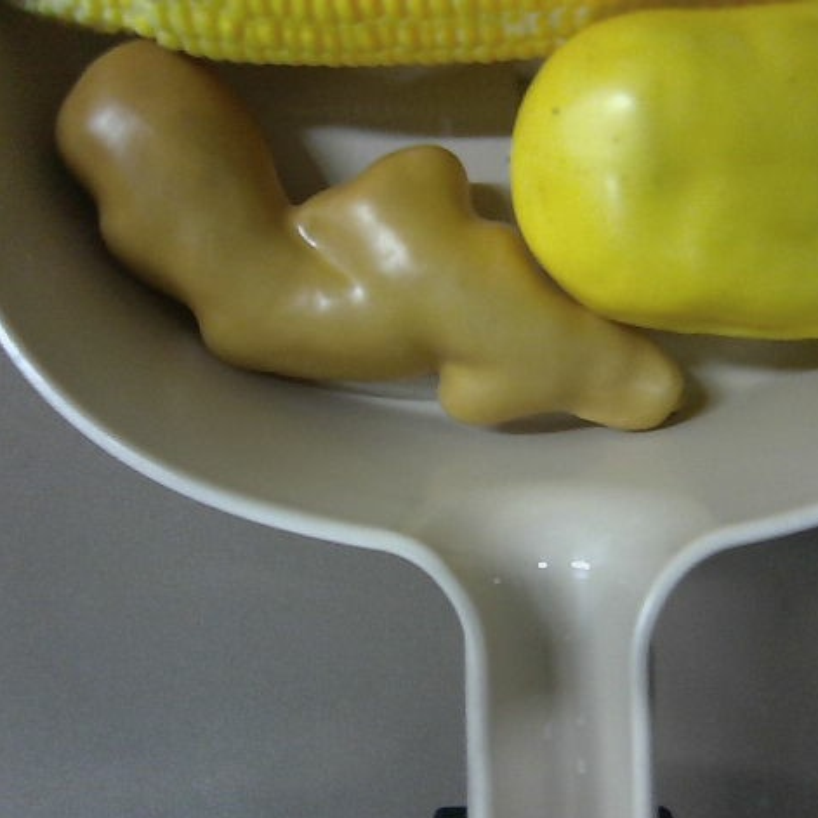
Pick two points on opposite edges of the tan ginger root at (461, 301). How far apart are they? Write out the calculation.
Physical size ≈ 13.3 cm
Endpoints: (61, 155), (682, 382)
Size in pixels = √((682 - 61)² + (382 - 155)²) = 661 px
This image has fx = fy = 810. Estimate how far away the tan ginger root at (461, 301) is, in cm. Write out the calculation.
Depth = focal length × physical size / size in pixels = 810 × 13.3 / 661 = 16.3 cm
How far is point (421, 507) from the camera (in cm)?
15.3
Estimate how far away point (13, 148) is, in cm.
15.5
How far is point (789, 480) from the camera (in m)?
0.144
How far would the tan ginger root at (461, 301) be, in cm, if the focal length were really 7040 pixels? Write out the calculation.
Depth = focal length × physical size / size in pixels = 7040 × 13.3 / 661 = 141.7 cm
